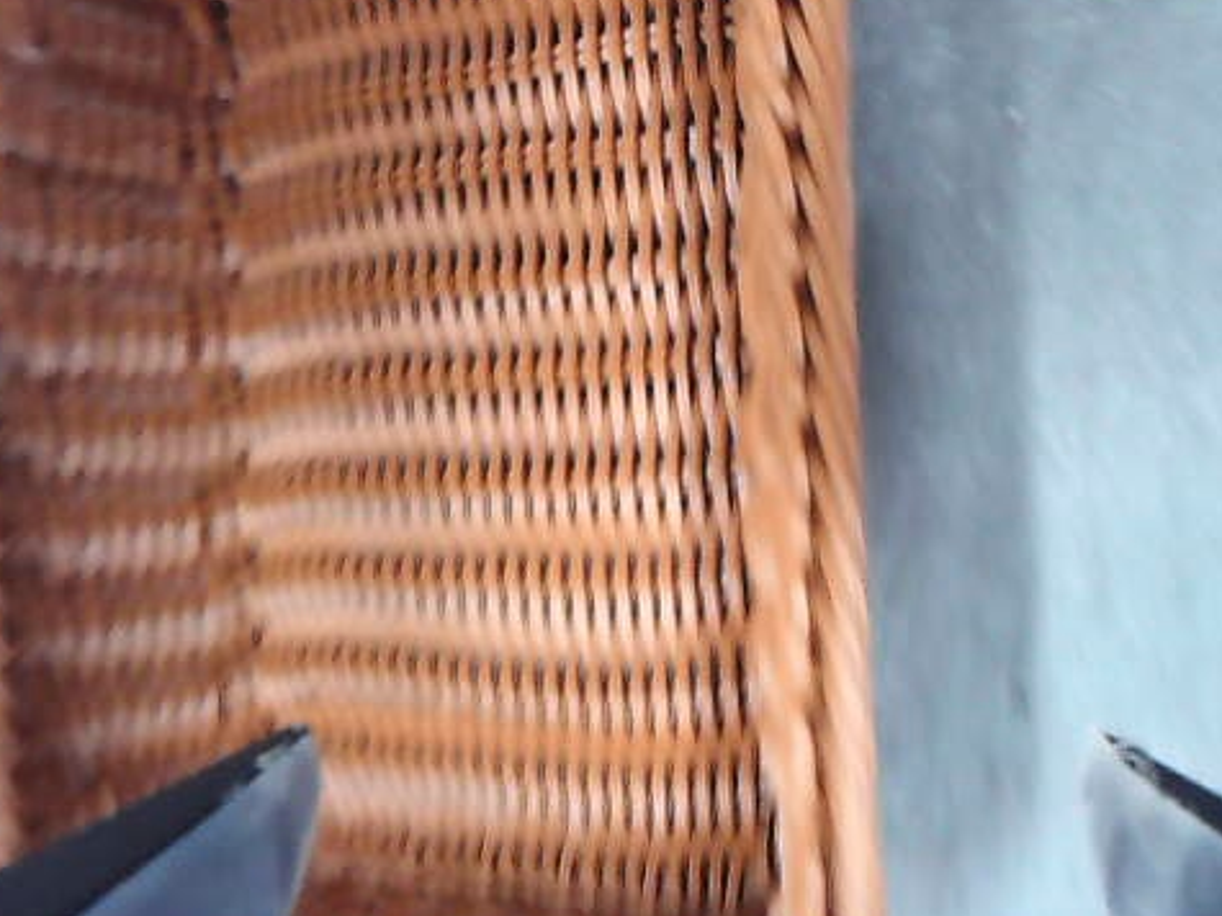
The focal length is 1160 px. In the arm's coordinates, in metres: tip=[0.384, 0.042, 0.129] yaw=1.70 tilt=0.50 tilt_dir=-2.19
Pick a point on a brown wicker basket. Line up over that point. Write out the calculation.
Brown wicker basket: at (397, 325)
Where the gripper would land: (836, 692)
Offset right in the image ≈ -0.110 m
Offset up in the image ≈ 0.066 m
Image right, in the arm's axes = (cos(yaw), sin(yaw)) = (cos(1.70), sin(1.70)) = (-0.129, 0.992)
Image up, in the arm's axes = (-sin(yaw), cos(yaw)) = (-0.992, -0.129)
Move = offset right × image right + offset up × image up = -0.110 × (-0.129, 0.992) + 0.066 × (-0.992, -0.129) = (-0.051, -0.118) m
Target = tip + move = (0.384, 0.042) + (-0.051, -0.118) = (0.333, -0.076) m
Distance to move = √((-0.051)² + (-0.118)²) = 0.129 m
Lined up before moving (within 0.02 m)? 0.129 ≥ 0.02, so no
